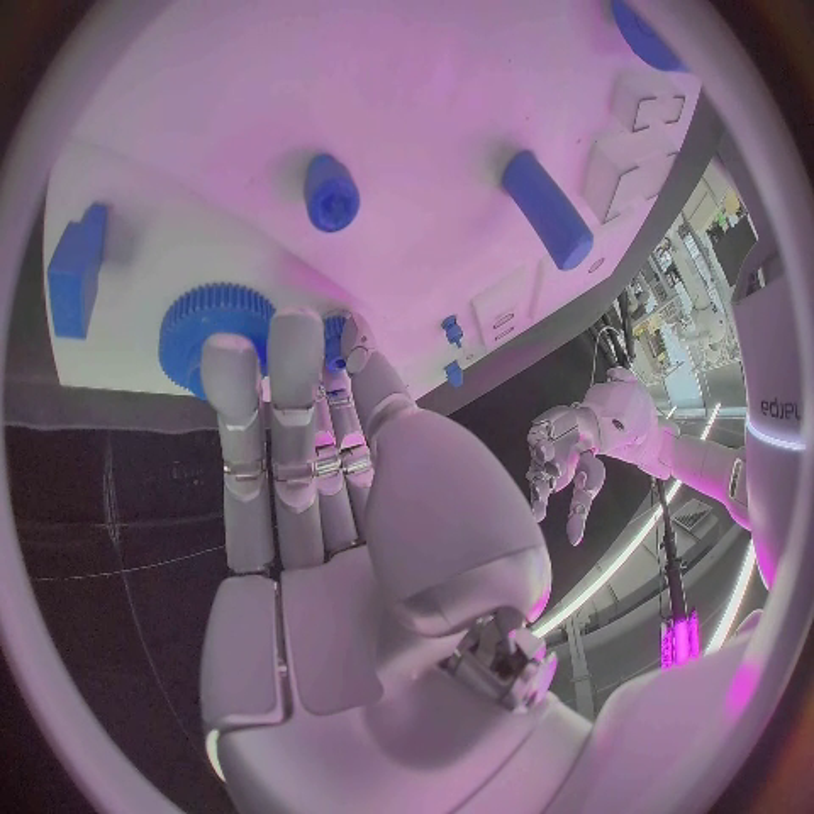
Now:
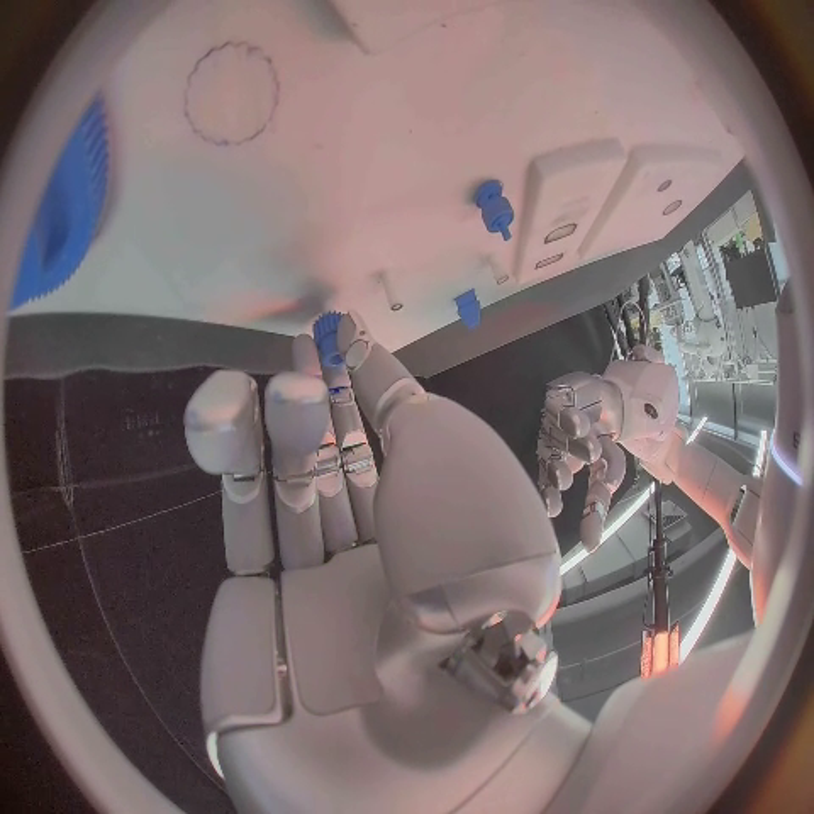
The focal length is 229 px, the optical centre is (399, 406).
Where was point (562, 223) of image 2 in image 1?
[497, 316]
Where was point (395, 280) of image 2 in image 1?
[398, 372]
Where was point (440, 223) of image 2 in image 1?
[419, 342]
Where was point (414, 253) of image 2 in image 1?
[407, 358]
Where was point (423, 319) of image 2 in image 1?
[420, 387]
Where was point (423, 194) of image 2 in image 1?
[407, 336]
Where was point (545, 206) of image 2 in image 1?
[480, 316]
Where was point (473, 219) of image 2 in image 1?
[439, 334]
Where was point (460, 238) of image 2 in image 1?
[433, 344]
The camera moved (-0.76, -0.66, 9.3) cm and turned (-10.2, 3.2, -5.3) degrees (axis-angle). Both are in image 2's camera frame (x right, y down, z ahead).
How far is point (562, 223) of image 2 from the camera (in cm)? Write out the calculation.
Match in image 1: (497, 316)
Lens distortion: too large to triangulate
Estimated depth ≈ 10.2 cm
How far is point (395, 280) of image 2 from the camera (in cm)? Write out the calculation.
Match in image 1: (398, 372)
Lens distortion: too large to triangulate
Estimated depth ≈ 14.0 cm
